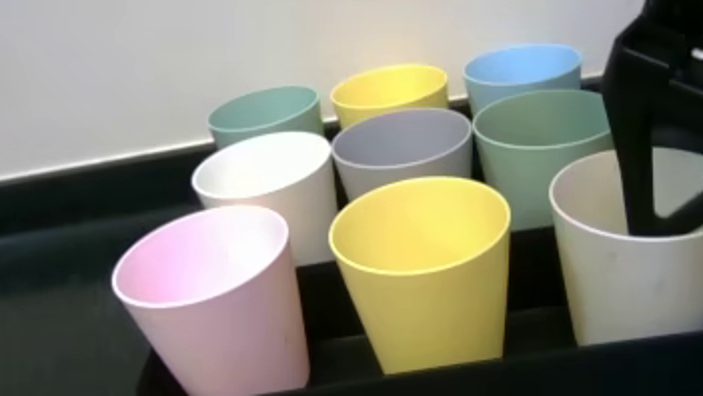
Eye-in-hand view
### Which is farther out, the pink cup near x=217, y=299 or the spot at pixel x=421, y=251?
the spot at pixel x=421, y=251

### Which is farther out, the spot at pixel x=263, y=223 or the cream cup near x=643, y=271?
the spot at pixel x=263, y=223

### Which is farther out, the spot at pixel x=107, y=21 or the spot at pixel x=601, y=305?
the spot at pixel x=107, y=21

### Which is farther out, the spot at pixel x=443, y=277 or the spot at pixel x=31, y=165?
the spot at pixel x=31, y=165

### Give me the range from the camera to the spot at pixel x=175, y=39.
50.8 cm

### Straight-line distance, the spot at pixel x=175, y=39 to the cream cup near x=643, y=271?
38.9 cm

